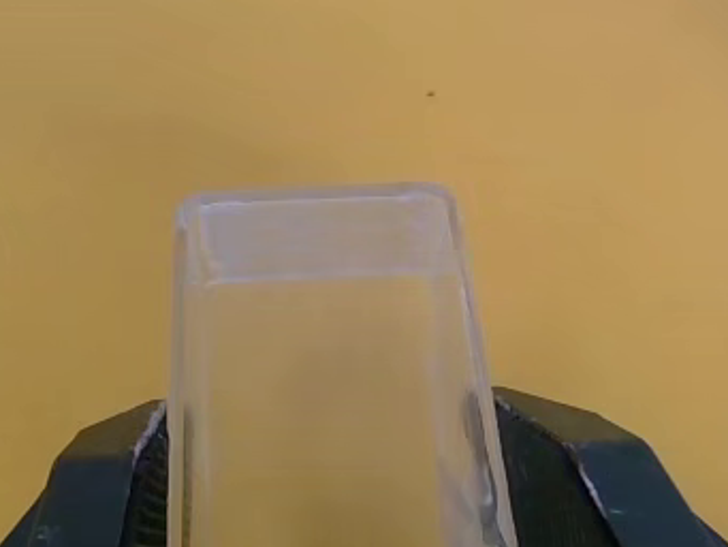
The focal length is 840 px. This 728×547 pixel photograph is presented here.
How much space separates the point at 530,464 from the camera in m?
0.08

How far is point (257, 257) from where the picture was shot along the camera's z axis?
0.10m

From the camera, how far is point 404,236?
109mm

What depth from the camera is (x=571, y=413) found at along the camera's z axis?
8.5cm

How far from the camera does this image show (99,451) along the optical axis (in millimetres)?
72

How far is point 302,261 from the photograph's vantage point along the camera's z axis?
10.6 cm
